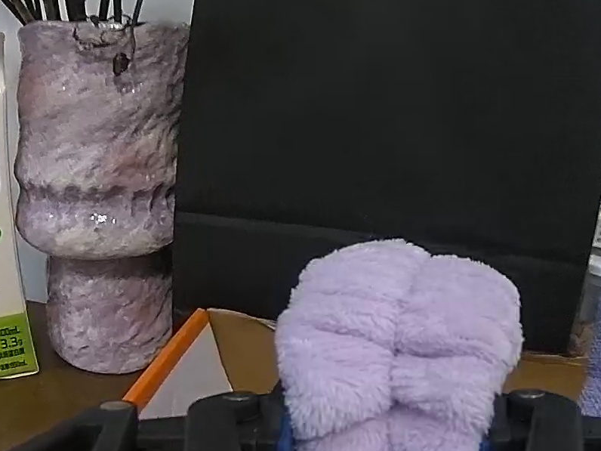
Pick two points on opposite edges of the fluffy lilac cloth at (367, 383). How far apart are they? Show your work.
Real span ≈ 4.7 cm
Edges: (280, 384), (505, 382)
Apparent span = √((505 - 280)² + (384 - 382)²) = 225 px
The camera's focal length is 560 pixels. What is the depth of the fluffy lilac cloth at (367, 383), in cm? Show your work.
Distance from the camera = focal length × real span / apparent span = 560 × 4.7 / 225 = 11.7 cm
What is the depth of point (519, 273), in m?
0.325
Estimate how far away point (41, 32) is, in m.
0.270
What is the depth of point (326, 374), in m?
0.109
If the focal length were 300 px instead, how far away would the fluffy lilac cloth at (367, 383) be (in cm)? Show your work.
Distance from the camera = focal length × real span / apparent span = 300 × 4.7 / 225 = 6.3 cm
